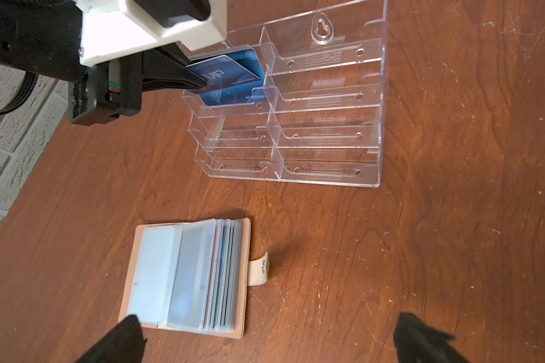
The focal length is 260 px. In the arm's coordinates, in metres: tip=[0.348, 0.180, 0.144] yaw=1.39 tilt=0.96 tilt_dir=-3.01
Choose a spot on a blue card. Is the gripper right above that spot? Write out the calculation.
Blue card: at (223, 72)
Spot straight below the gripper: (337, 319)
Offset right in the image: about -0.074 m
Offset up in the image: about 0.198 m
Image right, in the arm's axes = (cos(yaw), sin(yaw)) = (cos(1.39), sin(1.39)) = (0.180, 0.984)
Image up, in the arm's axes = (-sin(yaw), cos(yaw)) = (-0.984, 0.180)
Move = offset right * image right + offset up * image up = -0.074 * (0.180, 0.984) + 0.198 * (-0.984, 0.180) = (-0.208, -0.037) m
New position = tip + move = (0.348, 0.180) + (-0.208, -0.037) = (0.140, 0.143) m
Distance to move = sqrt((-0.208)^2 + (-0.037)^2) = 0.211 m
Lined up (within 0.02 m)? 0.211 >= 0.02, so no
